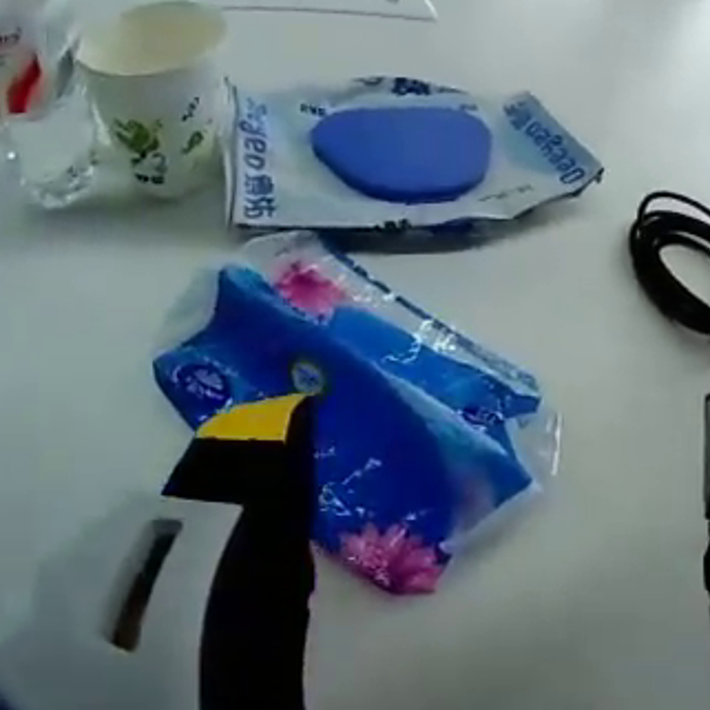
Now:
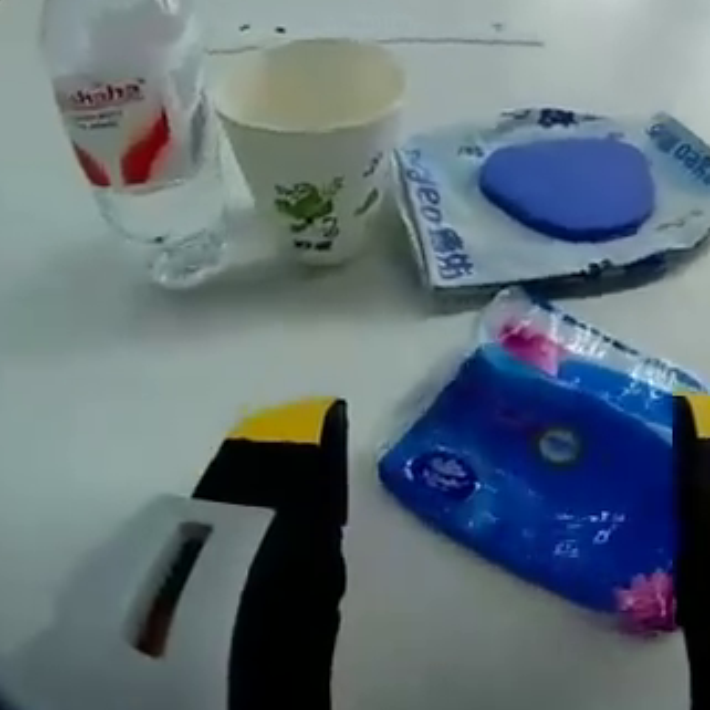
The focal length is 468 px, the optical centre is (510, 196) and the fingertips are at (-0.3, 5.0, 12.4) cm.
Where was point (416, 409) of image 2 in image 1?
[185, 322]
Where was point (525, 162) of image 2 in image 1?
[361, 124]
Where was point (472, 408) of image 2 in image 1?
[233, 329]
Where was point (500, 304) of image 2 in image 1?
[278, 243]
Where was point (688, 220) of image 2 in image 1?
[513, 193]
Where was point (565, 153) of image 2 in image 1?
[405, 120]
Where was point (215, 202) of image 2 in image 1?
[82, 136]
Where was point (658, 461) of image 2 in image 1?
[407, 414]
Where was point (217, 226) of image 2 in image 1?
[84, 157]
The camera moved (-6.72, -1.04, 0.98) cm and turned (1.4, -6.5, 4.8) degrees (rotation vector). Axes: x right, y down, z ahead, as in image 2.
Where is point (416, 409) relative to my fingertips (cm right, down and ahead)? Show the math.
Same point in image 1: (185, 322)
Lens distortion: too large to triangulate
Depth by eye ≈ 15.9 cm
Right of the camera ≈ -3.5 cm
Down from the camera ≈ 7.9 cm
From the fingertips = (right, down, depth) − fingertips = (-3.5, 7.9, 15.9) − (-0.3, 5.0, 12.4) = (-3.2, 2.9, 3.5) cm
Between the fingers? no
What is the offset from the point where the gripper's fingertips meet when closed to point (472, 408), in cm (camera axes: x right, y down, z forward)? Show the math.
Same point in image 1: (233, 329)
Lens distortion: too large to triangulate
Depth by eye ≈ 14.6 cm
Right of the camera ≈ -1.3 cm
Down from the camera ≈ 7.1 cm
From the fingertips = (right, down, depth) − fingertips = (-1.3, 7.1, 14.6) − (-0.3, 5.0, 12.4) = (-1.0, 2.1, 2.2) cm
Between the fingers? no
